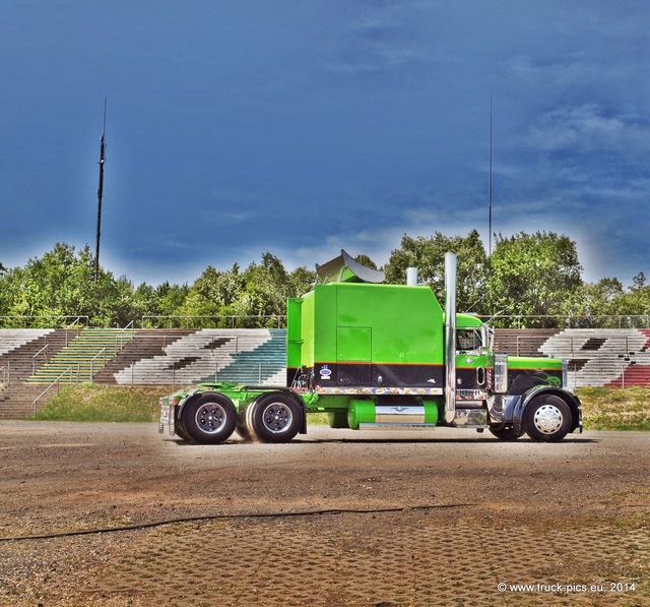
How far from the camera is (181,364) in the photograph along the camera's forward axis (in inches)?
2120

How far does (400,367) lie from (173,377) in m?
30.9

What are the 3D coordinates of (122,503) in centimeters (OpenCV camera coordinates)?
(-259, 256, 1143)

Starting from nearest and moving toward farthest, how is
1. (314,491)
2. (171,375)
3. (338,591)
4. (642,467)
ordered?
(338,591) → (314,491) → (642,467) → (171,375)

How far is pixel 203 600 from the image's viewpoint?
269 inches

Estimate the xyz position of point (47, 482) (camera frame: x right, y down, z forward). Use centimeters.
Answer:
(-425, 274, 1367)

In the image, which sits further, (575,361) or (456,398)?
(575,361)

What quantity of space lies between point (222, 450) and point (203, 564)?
1167cm

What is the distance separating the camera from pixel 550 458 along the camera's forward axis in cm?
1823

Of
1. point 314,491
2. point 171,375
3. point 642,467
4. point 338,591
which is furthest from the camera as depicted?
point 171,375

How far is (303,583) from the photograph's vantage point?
734cm

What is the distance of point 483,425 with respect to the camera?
23609 mm

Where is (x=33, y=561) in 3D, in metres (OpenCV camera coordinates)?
(-2.62, 2.31, 8.01)

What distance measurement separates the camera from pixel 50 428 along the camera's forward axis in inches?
1214

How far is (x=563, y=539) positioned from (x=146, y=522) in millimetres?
4544

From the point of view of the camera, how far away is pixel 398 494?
1247cm

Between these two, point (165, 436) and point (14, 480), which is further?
point (165, 436)

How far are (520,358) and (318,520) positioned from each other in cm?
1491

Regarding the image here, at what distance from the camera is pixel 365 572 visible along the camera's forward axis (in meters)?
7.70

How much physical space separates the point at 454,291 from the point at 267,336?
3315 centimetres

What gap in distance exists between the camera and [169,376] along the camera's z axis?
2057 inches

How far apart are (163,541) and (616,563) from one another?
172 inches

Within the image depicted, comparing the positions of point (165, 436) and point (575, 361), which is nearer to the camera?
point (165, 436)
